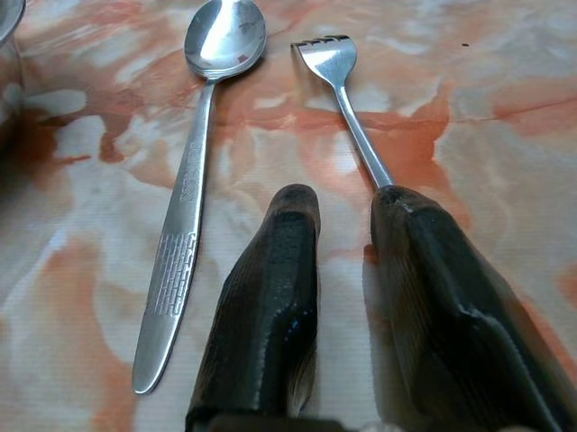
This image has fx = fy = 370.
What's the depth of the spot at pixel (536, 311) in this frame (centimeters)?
That's 8.8 cm.
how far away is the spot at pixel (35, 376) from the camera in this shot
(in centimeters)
About 9.0 cm.
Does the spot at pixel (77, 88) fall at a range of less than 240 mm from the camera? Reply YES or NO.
YES
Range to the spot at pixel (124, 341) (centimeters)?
Roughly 9.4 cm.
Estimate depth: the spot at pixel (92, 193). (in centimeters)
Roughly 12.7 cm.
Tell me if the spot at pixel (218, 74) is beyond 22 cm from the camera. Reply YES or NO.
NO
